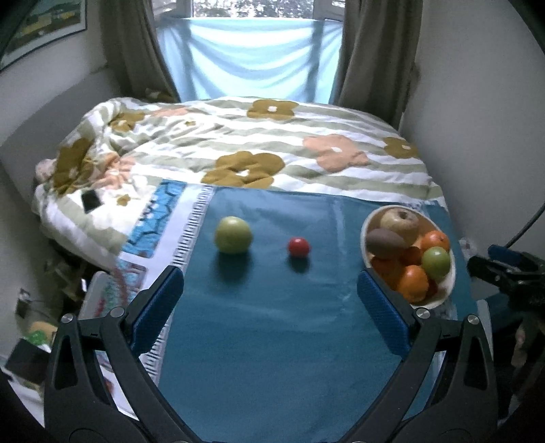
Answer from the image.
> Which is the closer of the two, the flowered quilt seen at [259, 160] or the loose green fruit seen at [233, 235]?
the loose green fruit
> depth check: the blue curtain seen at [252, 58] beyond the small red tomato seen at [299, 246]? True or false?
true
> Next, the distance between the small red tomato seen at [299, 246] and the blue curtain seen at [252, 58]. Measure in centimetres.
about 144.4 centimetres
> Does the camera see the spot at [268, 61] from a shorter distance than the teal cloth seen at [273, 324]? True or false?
false
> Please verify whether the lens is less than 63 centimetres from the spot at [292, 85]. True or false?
false
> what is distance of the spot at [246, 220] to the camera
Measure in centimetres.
about 35.1 centimetres
